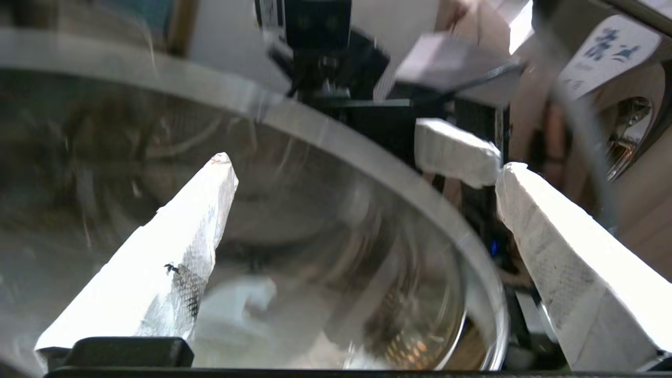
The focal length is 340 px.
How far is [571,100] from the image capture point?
1.565 ft

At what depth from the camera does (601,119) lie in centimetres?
55.5

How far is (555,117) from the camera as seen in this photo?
0.495m
